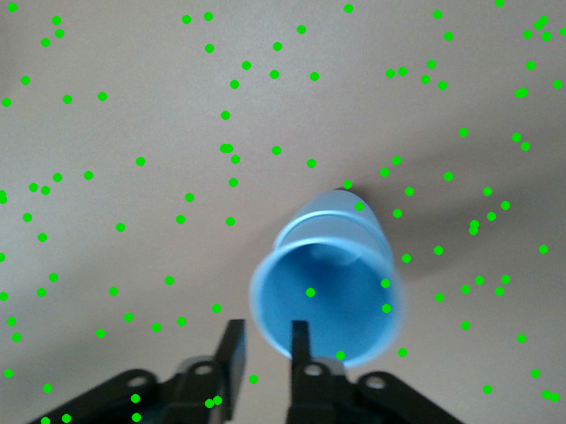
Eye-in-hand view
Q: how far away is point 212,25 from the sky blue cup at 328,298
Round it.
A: The distance is about 24 cm.
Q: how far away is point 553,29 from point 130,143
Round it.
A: Just about 37 cm.
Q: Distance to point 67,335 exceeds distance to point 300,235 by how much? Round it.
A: It's 25 cm farther away.
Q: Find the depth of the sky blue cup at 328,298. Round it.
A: 27 cm.
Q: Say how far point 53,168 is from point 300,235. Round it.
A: approx 31 cm
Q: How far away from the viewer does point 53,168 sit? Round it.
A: I'd say 38 cm.
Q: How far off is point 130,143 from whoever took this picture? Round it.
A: Looks like 36 cm.
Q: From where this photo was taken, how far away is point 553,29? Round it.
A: About 26 cm.
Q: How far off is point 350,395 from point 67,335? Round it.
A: Around 45 cm, point to point.
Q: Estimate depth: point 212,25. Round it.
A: Point 212,25 sits about 31 cm away.
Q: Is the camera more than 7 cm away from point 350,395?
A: yes
